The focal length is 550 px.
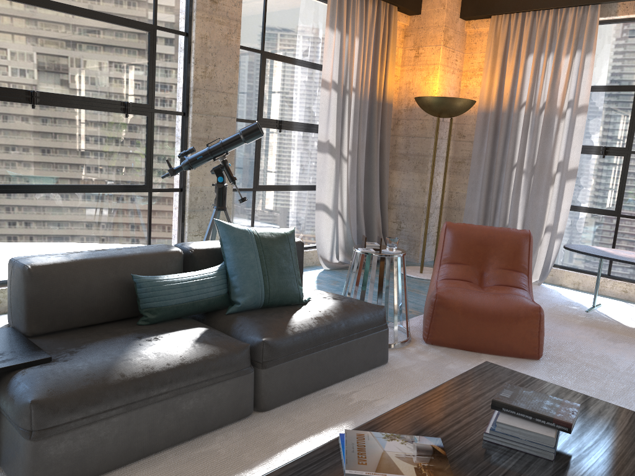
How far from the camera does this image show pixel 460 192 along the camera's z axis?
21.6ft

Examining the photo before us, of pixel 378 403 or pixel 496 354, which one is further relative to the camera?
pixel 496 354

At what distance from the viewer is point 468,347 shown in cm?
361

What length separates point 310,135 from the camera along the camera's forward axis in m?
5.62

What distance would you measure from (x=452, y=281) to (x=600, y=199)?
256cm

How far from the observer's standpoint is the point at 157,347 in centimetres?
229

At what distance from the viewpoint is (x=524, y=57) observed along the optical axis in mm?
5729

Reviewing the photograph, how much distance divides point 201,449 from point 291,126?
372 centimetres

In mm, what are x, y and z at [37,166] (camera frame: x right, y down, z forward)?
(-1910, -489, 3752)

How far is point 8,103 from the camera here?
356cm

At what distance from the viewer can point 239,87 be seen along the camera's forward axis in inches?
192

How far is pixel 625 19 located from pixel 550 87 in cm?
88

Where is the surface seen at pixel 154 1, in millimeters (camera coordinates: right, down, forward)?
(-1235, -1788, 4157)

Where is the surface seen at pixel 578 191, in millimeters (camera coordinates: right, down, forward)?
(2720, -481, 5723)

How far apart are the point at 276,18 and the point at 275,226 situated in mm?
1946

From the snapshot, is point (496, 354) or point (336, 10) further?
point (336, 10)

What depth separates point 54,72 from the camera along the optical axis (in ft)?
12.2

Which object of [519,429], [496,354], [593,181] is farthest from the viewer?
[593,181]

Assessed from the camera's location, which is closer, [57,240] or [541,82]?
[57,240]

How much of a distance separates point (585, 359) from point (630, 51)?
11.0ft

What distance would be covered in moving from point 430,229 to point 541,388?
14.0 feet

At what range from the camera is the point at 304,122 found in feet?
18.2

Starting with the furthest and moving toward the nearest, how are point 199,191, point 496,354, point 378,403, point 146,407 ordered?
point 199,191 > point 496,354 > point 378,403 > point 146,407
